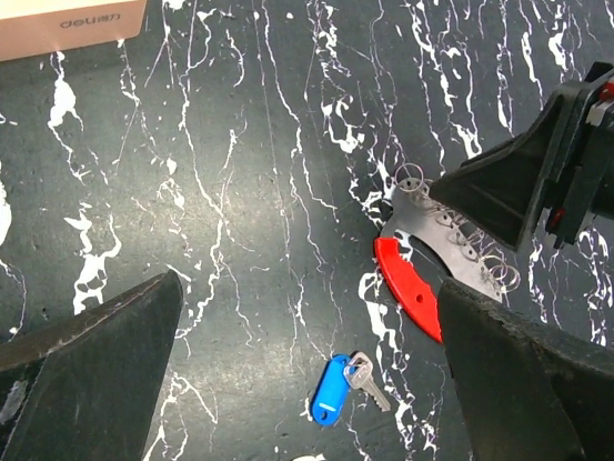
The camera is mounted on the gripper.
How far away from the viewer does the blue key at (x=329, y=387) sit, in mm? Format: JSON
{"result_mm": 300}
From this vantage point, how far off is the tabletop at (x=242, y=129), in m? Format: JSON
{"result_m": 0.295}
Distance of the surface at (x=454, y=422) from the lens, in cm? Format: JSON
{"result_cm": 35.1}
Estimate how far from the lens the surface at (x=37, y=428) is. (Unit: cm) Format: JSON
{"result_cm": 7.3}
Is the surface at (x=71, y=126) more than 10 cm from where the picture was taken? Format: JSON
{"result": true}
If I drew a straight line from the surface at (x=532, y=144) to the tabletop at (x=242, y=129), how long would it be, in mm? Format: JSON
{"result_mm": 179}
